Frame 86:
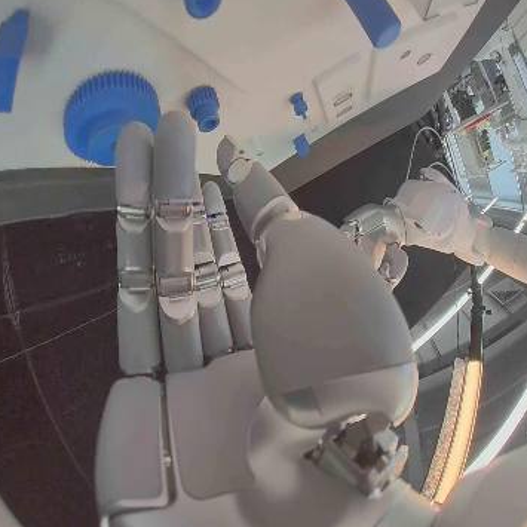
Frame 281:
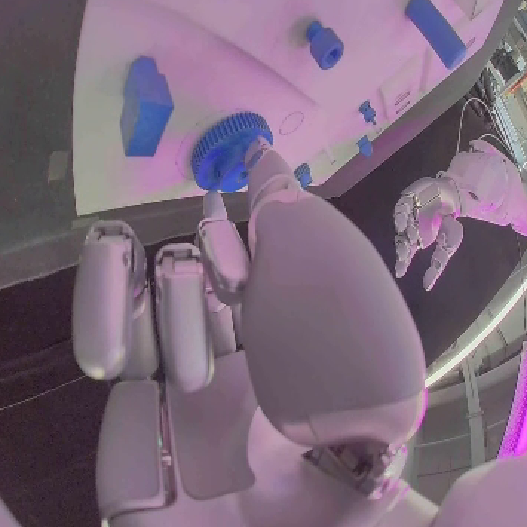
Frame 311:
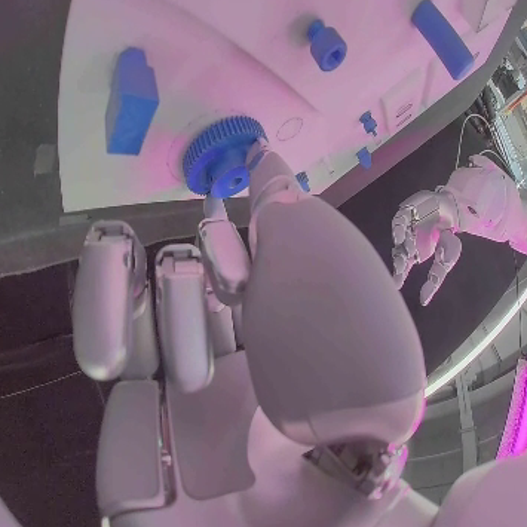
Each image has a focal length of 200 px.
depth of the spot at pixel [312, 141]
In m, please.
0.176
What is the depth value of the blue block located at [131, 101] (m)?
0.042
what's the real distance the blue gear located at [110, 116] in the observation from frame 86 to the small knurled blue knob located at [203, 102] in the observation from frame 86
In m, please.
0.062
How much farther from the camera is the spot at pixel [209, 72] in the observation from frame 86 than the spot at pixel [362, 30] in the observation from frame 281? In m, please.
0.034
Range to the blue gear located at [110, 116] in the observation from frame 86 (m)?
0.078
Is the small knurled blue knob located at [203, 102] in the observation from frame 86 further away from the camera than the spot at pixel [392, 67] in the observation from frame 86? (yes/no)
No.
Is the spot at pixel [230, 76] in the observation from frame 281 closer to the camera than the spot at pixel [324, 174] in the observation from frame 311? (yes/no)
Yes.
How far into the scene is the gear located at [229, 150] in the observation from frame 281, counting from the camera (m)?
0.112
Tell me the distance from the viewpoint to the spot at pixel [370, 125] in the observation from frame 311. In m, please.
0.167
